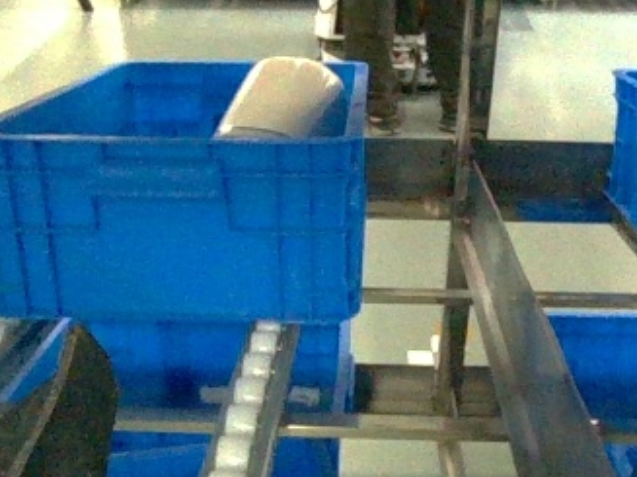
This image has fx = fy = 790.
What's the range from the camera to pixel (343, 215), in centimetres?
63.4cm
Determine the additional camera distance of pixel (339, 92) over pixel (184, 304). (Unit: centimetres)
23.6cm
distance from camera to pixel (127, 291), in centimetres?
67.2cm
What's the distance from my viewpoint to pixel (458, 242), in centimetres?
96.2cm
